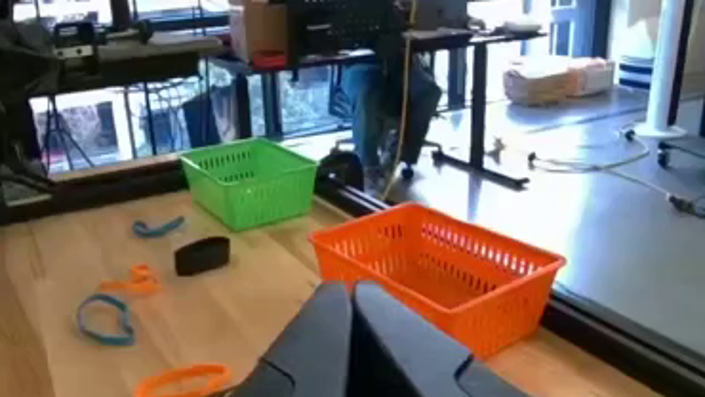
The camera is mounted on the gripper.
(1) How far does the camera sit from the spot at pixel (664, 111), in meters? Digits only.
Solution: 3.94
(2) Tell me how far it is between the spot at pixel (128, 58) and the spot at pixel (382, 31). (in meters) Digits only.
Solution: 1.72
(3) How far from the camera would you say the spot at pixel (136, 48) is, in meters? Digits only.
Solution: 1.06
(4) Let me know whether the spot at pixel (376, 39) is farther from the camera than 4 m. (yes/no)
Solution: No
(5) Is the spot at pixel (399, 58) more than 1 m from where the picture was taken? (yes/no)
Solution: Yes
